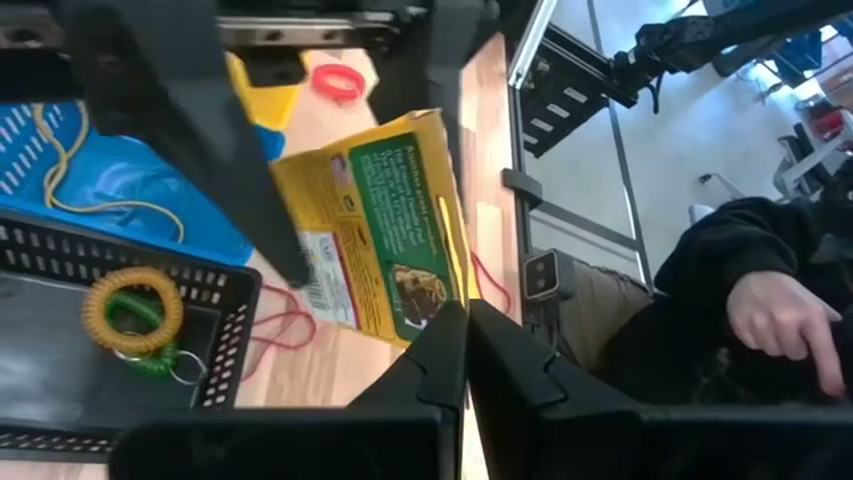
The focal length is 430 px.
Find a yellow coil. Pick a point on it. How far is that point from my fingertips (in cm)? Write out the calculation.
Where the fingertips would meet: pixel (469, 319), depth ≈ 11.0 cm
Yellow coil: pixel (140, 275), depth ≈ 25.2 cm
Ahead = object depth - fingertip depth = 25.2 - 11.0 = 14.2 cm
Right of the fingertips ≈ -18.0 cm
Down from the fingertips ≈ -0.1 cm
Straight-line distance = sqrt(ahead^2 + right^2 + down^2) = sqrt(14.2^2 + (-18.0)^2 + (-0.1)^2) = 22.9 cm
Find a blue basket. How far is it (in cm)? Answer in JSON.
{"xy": [120, 172], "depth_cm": 30.5}
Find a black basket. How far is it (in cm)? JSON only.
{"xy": [75, 398], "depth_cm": 24.4}
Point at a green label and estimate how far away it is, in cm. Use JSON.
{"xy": [387, 160], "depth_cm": 11.7}
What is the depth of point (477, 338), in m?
0.088
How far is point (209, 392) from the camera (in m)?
0.265
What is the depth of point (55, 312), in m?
0.256
